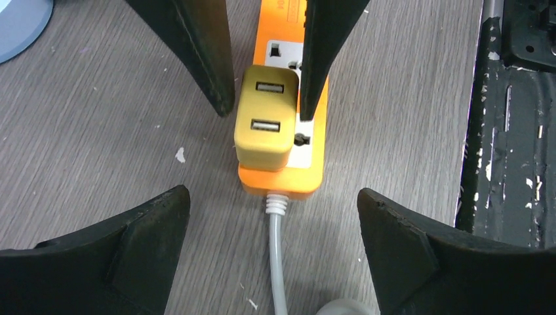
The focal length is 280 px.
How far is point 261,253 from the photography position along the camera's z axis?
0.587 feet

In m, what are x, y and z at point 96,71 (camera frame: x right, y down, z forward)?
(-0.133, -0.064, 0.206)

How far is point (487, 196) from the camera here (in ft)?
0.636

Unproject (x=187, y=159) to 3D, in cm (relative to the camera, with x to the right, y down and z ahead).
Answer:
(-6.2, 0.0, 19.2)

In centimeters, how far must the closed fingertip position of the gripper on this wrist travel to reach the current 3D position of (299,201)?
4.4

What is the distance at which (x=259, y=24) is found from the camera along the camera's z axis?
18.6 centimetres

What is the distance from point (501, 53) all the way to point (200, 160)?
0.815 ft

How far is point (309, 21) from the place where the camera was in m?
0.082

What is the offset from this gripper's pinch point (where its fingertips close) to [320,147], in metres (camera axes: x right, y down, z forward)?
(0.027, -0.025, 0.017)

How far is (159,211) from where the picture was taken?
11.0 centimetres

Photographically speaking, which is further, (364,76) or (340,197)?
(364,76)

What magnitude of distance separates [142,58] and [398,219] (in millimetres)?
206

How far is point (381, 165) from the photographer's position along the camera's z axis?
197 millimetres

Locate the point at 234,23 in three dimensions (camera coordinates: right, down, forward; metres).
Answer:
(-0.034, -0.106, 0.222)

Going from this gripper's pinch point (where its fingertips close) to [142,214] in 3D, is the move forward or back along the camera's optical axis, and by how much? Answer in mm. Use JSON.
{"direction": "back", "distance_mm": 47}

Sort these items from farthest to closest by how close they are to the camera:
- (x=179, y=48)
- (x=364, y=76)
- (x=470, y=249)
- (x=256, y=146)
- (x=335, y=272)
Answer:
(x=364, y=76) → (x=335, y=272) → (x=256, y=146) → (x=179, y=48) → (x=470, y=249)

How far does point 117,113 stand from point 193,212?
0.297ft

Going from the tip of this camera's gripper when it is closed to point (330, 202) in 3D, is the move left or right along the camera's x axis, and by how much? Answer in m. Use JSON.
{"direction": "right", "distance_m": 0.038}

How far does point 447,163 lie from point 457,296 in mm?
156

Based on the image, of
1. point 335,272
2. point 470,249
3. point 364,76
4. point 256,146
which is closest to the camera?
point 470,249

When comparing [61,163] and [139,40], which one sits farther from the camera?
[139,40]

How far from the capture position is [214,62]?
0.333 ft

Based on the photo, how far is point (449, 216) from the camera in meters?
0.190

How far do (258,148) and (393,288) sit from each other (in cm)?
7.4

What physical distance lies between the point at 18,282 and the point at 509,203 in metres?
0.251

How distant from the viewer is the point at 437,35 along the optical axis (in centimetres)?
22.7
